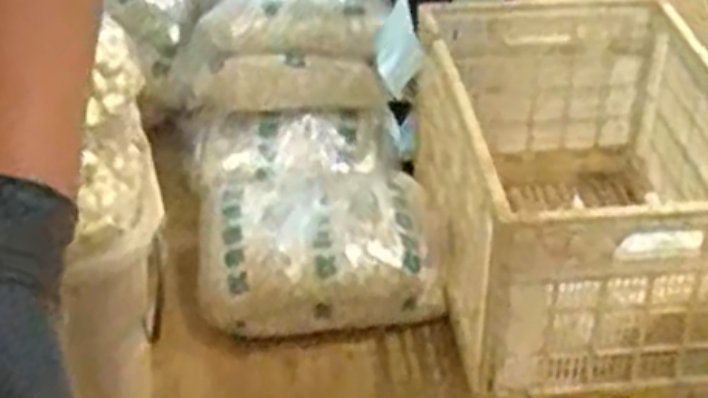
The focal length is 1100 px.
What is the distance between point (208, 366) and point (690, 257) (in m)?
0.63

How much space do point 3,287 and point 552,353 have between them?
1035 mm

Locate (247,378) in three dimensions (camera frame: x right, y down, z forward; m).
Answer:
(-0.137, 0.231, 1.418)

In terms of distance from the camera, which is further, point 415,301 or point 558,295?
point 415,301

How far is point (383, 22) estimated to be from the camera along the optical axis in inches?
63.02

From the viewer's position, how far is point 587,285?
1.27m

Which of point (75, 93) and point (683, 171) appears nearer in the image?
point (75, 93)

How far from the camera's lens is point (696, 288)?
1.24m

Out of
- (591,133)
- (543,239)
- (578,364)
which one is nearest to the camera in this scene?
(543,239)

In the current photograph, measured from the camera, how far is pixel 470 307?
142.4cm

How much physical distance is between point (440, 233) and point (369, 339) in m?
0.18

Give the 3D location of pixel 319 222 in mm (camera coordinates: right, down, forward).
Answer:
(-44, 30, 1436)

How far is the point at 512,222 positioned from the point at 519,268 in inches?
2.11

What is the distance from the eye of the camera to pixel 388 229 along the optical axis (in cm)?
143.3

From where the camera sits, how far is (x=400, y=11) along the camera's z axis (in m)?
1.57

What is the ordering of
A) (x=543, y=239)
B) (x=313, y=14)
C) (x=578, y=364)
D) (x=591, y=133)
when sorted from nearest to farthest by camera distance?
(x=543, y=239), (x=578, y=364), (x=313, y=14), (x=591, y=133)

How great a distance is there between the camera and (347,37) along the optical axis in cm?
159.2

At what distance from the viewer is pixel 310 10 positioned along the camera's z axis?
62.79 inches

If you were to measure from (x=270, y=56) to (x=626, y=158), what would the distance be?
2.013ft

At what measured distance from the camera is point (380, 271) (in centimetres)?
142.8

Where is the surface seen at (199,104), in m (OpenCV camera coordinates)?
(-0.234, -0.143, 1.686)

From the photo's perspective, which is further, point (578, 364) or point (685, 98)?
point (685, 98)

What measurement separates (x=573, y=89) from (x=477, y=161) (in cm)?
50.4
